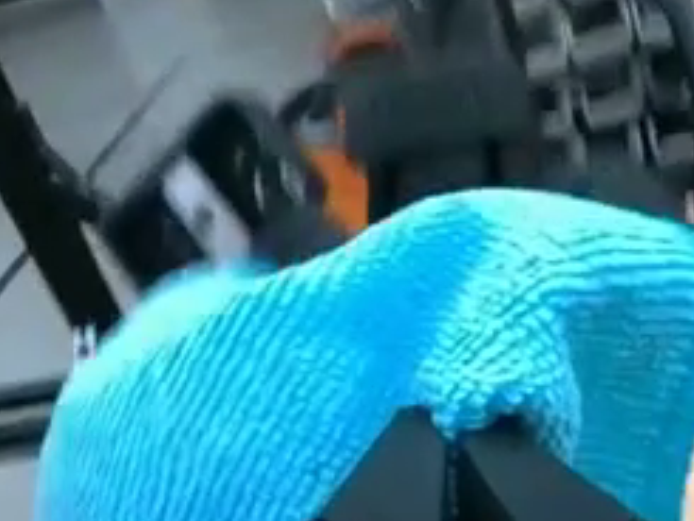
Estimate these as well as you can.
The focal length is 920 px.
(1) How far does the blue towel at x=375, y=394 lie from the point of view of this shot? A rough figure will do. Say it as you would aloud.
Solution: Four inches
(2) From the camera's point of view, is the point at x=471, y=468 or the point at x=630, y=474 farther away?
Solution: The point at x=630, y=474
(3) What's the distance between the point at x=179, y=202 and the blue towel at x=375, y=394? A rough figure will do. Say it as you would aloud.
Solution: Six inches
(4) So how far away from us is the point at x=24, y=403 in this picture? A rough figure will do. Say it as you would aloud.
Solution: Thirty-four inches
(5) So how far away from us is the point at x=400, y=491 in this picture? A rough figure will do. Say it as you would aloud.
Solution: Three inches
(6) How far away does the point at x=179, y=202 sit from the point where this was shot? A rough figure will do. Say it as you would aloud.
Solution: Ten inches
